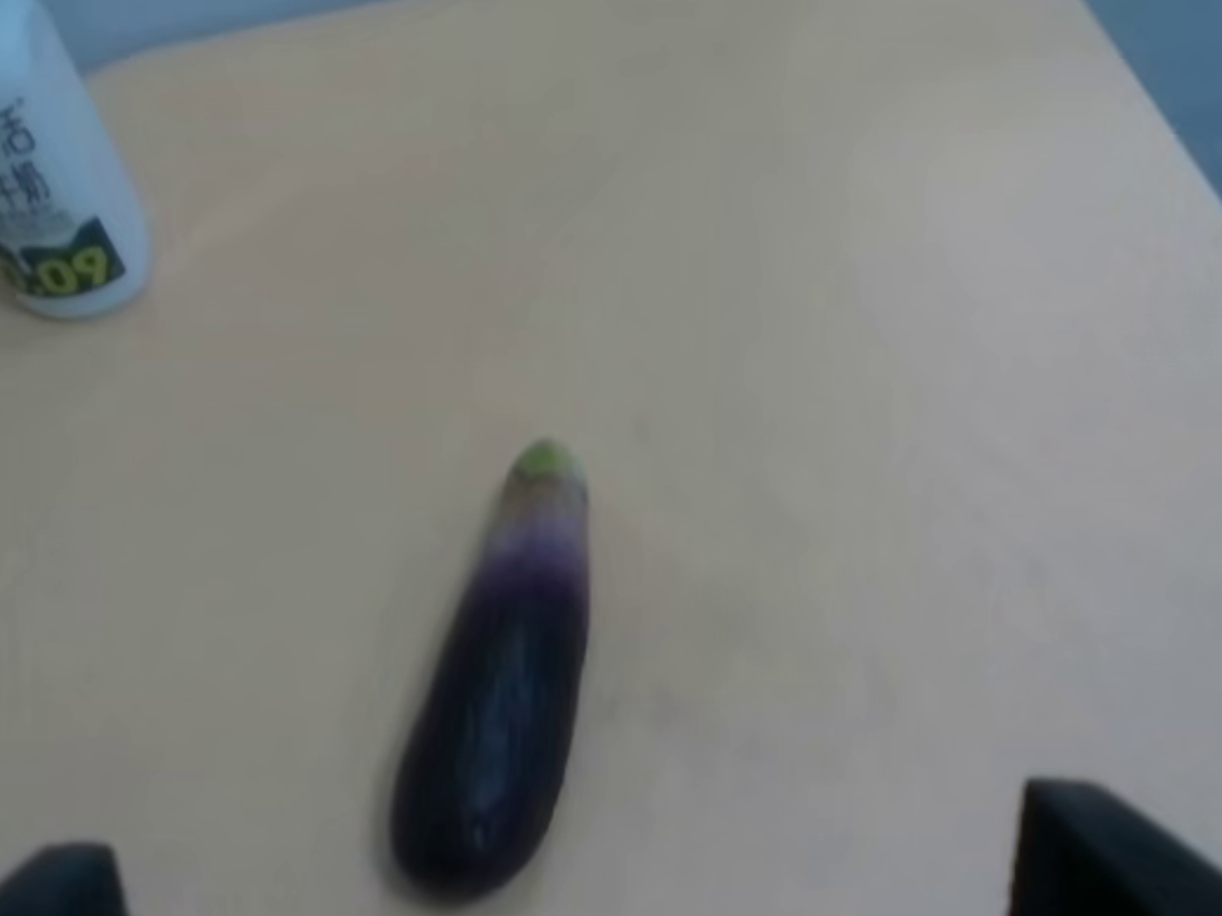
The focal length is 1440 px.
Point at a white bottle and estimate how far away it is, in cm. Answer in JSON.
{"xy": [1, 107], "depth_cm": 45.5}
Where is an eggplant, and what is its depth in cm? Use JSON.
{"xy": [493, 735], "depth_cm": 38.9}
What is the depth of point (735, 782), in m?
0.418
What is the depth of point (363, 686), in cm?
44.3
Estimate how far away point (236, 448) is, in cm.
49.7
